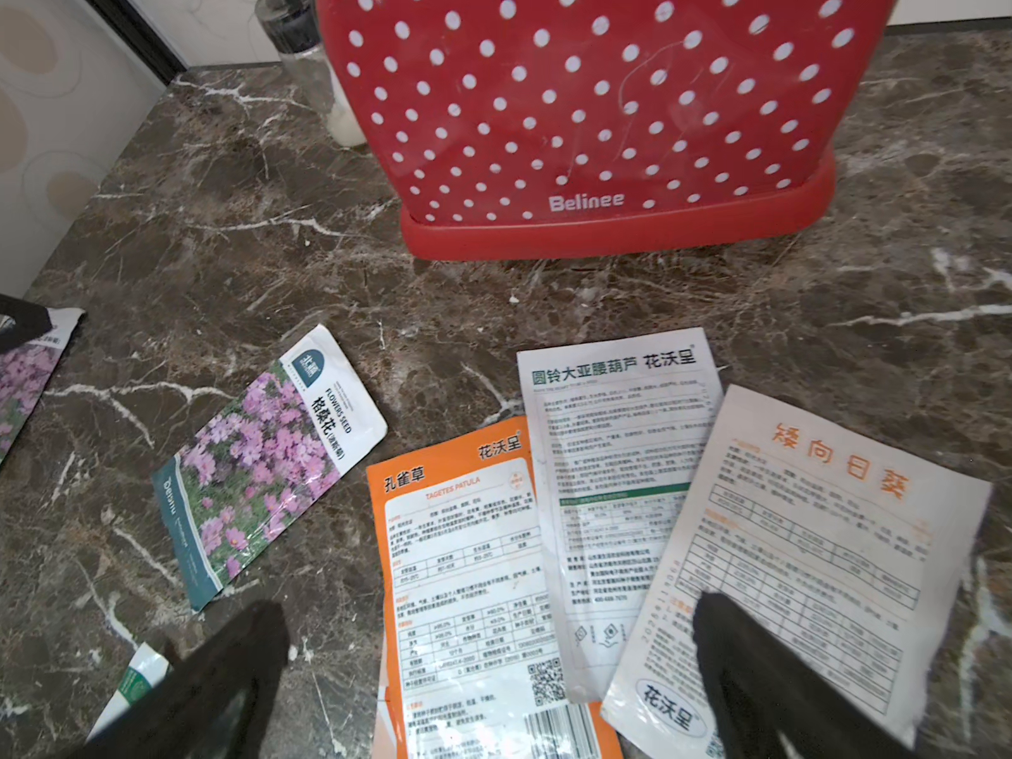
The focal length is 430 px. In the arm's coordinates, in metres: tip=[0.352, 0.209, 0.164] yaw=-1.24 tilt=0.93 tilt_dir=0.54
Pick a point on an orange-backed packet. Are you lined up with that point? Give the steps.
Orange-backed packet: pixel (475, 694)
Where the gripper would land if it went straight down: (563, 603)
Error right in the picture ≈ -0.047 m
Error up in the picture ≈ -0.038 m
Picture right, in the arm's axes = (cos(yaw), sin(yaw)) = (cos(-1.24), sin(-1.24)) = (0.325, -0.946)
Picture up, in the arm's axes = (-sin(yaw), cos(yaw)) = (0.946, 0.325)
Move = error right × picture right + error up × picture up = -0.047 × (0.325, -0.946) + (-0.038) × (0.946, 0.325) = (-0.051, 0.032) m
Target = tip + move = (0.352, 0.209) + (-0.051, 0.032) = (0.301, 0.241) m
Length of the move = √((-0.051)² + 0.032²) = 0.060 m
Lined up (within 0.02 m)? 0.060 ≥ 0.02, so no
